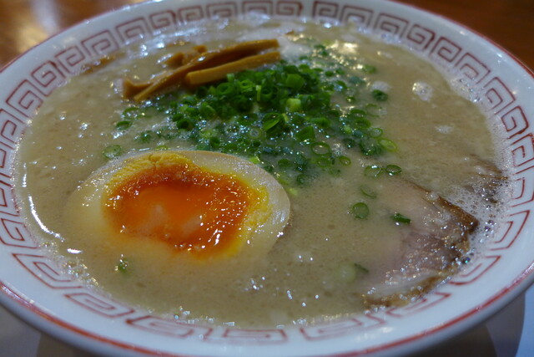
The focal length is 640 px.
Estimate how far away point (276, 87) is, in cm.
20.8
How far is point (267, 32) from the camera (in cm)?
24.9
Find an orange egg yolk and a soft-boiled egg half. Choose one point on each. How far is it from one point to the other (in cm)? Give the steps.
Orange egg yolk: pixel (182, 209), depth ≈ 16.4 cm
Soft-boiled egg half: pixel (183, 204), depth ≈ 16.5 cm
Gap in the image plane ≈ 0.1 cm
Depth gap = 16.5 - 16.4 = 0.1 cm
Total distance = √(gap in the image plane² + depth gap²) = √(0.1² + 0.1²) = 0.1 cm
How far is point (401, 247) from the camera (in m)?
0.16
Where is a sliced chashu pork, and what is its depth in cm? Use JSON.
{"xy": [417, 244], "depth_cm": 16.2}
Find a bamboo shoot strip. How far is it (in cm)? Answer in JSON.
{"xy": [204, 64], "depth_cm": 21.9}
